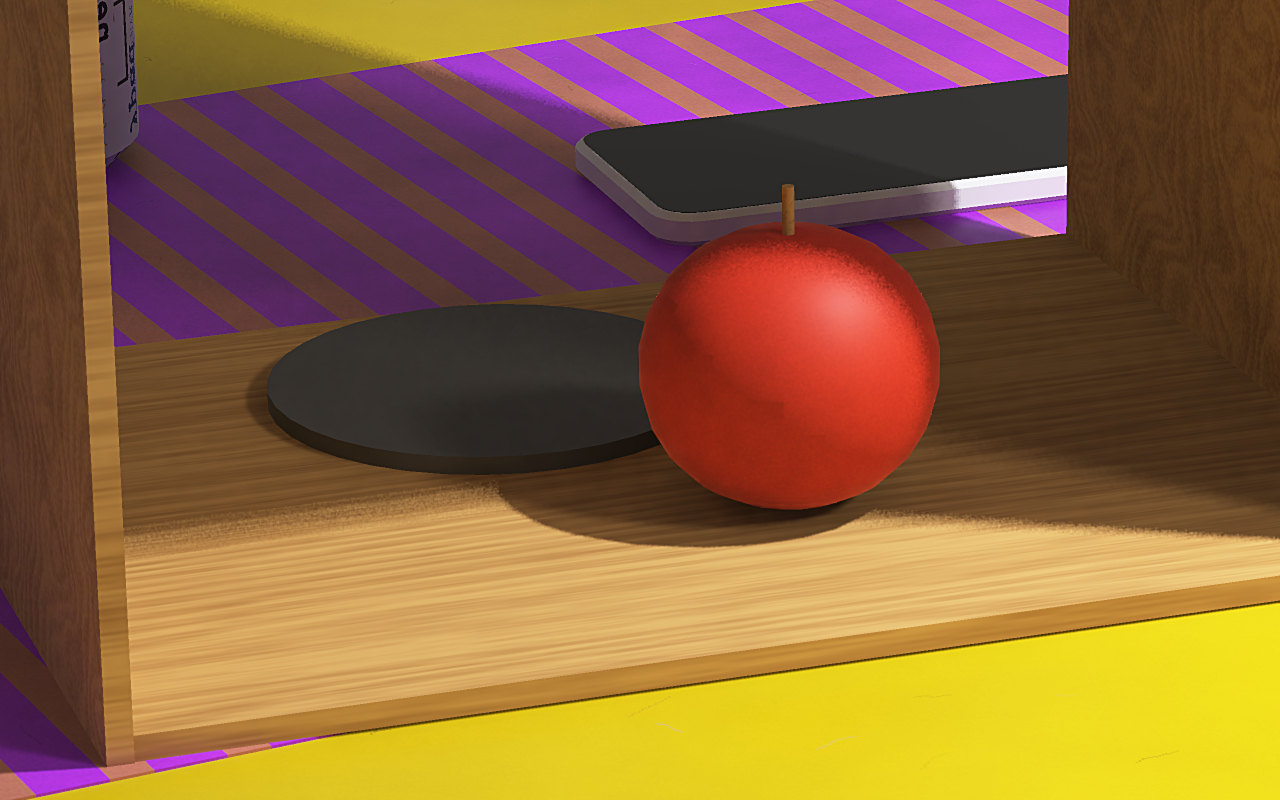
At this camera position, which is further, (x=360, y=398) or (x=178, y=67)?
(x=178, y=67)

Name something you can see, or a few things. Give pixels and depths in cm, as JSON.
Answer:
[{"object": "phone", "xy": [838, 160], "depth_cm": 138.7}]

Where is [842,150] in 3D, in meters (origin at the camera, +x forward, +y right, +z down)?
(1.394, 0.049, -0.061)

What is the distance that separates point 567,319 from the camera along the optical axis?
127.7 centimetres

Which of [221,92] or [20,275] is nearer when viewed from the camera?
[20,275]

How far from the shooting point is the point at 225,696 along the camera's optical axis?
1089 millimetres

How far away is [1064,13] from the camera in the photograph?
1.53 metres

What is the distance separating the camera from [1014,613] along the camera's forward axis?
112.2 centimetres

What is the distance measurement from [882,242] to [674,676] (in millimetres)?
271

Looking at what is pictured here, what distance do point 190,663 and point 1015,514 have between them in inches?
7.06

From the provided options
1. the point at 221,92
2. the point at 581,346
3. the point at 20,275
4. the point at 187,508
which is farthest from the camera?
the point at 221,92

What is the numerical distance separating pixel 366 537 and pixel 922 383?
117mm

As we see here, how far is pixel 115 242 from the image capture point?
4.470 feet

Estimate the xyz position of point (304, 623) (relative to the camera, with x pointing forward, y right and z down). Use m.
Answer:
(1.122, -0.066, 0.044)

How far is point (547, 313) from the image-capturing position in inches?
50.43

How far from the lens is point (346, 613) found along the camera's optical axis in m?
1.13

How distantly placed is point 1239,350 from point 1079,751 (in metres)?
0.20

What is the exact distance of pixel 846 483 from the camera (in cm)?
115.8
